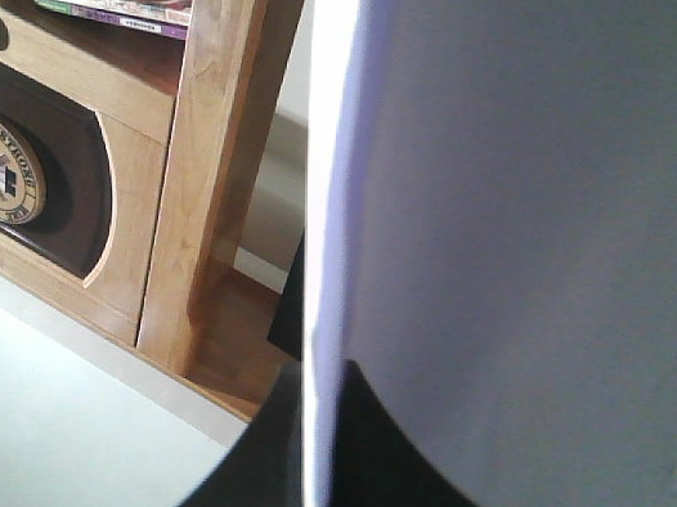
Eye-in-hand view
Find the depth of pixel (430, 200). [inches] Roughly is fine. Approx. 9in.
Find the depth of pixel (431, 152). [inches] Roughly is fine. Approx. 9in.
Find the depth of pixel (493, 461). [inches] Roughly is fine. Approx. 10in.
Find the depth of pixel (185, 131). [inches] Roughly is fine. Approx. 24in.
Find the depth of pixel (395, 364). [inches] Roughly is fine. Approx. 9in.
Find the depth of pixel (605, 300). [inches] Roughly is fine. Approx. 9in.
